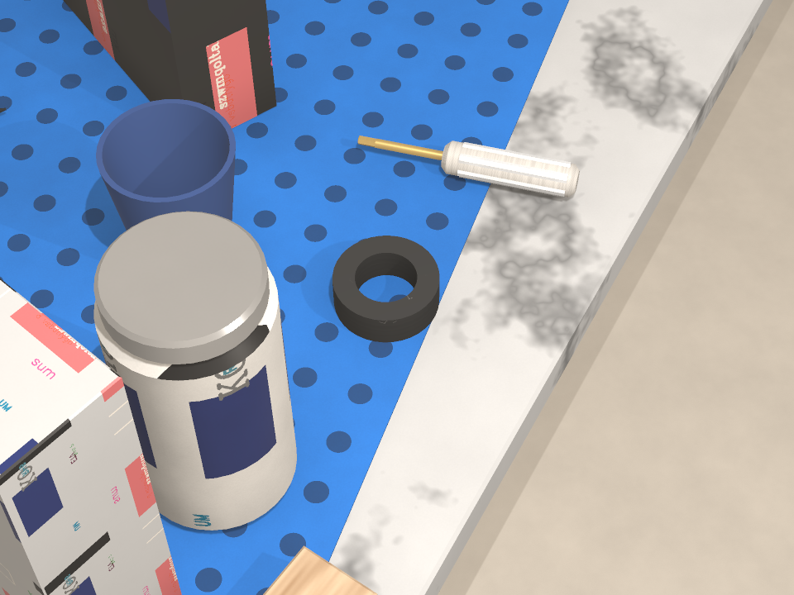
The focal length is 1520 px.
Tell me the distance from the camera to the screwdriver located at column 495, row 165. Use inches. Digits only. 32.5
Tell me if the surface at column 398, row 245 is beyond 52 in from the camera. no
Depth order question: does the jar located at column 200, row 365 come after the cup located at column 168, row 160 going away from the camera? no
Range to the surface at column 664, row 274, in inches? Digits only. 63.5
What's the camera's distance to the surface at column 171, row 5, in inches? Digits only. 30.4
